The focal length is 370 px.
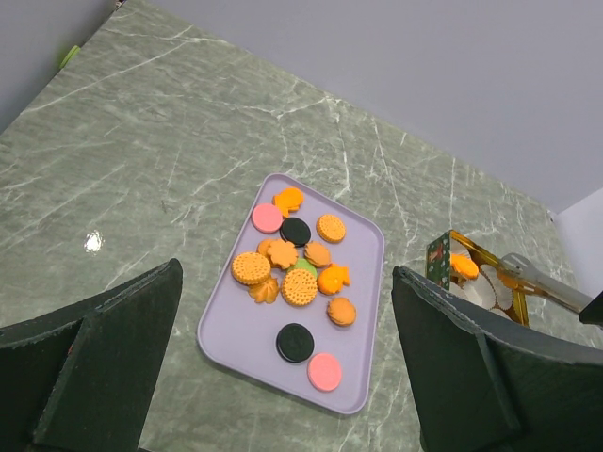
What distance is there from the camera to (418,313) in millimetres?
117

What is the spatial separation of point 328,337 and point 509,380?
422 millimetres

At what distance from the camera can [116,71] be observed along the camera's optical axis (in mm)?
558

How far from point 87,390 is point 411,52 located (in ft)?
2.574

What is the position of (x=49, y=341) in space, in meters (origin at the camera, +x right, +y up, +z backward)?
(-0.050, -0.023, -0.073)

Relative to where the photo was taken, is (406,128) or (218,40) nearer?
(218,40)

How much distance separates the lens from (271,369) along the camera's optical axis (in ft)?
1.375

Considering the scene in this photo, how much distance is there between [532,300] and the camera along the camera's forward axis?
2.397ft

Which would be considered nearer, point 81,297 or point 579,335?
point 81,297

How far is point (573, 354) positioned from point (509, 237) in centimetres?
86.8

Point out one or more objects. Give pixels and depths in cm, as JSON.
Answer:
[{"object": "tray", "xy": [231, 321], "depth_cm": 42.8}, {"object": "cookies", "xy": [300, 287], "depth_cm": 47.5}]

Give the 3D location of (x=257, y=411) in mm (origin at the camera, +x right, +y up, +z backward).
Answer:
(-45, -196, -391)

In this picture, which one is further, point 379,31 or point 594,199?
point 594,199

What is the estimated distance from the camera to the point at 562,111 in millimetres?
781

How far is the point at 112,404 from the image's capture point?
0.097 metres

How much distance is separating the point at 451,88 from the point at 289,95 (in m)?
0.342

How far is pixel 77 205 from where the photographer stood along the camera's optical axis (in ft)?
1.380

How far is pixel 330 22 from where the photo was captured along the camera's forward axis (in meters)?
0.687
